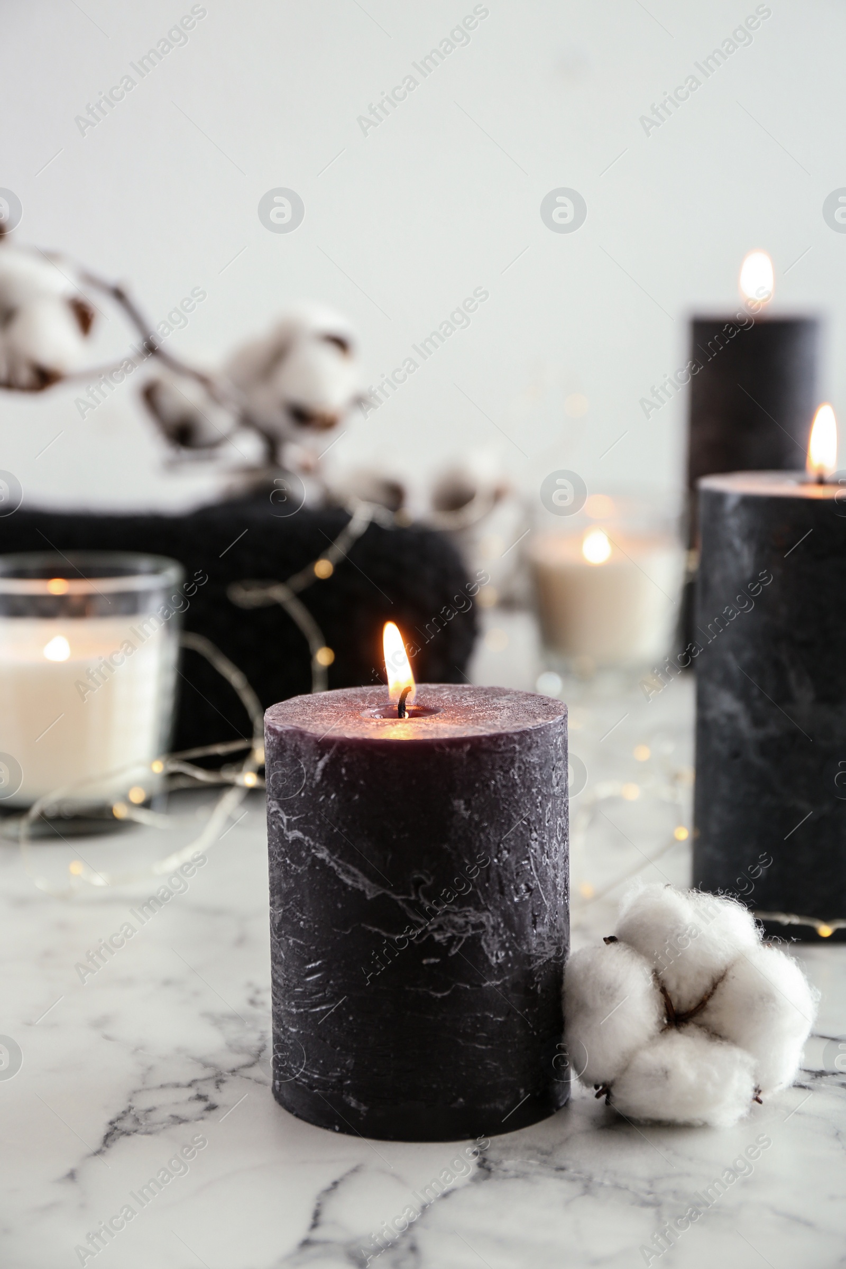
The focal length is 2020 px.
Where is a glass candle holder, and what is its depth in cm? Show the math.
Pixel: (608, 584)
Opposite edges: (591, 671), (624, 498)
Size in the image = sqrt((624 - 591)**2 + (671 - 498)**2) = 176 px
Physical size ~ 7.6 cm
Distance from the camera = focal length * physical size / size in the image = 2020 * 7.6 / 176 = 87.2 cm
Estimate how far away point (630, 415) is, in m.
1.17
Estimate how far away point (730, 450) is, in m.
0.84
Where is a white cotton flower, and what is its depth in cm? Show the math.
Pixel: (686, 1010)
Opposite edges: (564, 972), (800, 1046)
Size in the image = sqrt((800 - 564)**2 + (1046 - 972)**2) = 247 px
Physical size ~ 5.8 cm
Distance from the camera = focal length * physical size / size in the image = 2020 * 5.8 / 247 = 47.4 cm
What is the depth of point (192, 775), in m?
0.75
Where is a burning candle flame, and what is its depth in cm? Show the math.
Pixel: (397, 665)
Opposite edges: (388, 622), (406, 705)
Size in the image = sqrt((406 - 388)**2 + (705 - 622)**2) = 85 px
Physical size ~ 2.0 cm
Distance from the camera = focal length * physical size / size in the image = 2020 * 2.0 / 85 = 47.5 cm
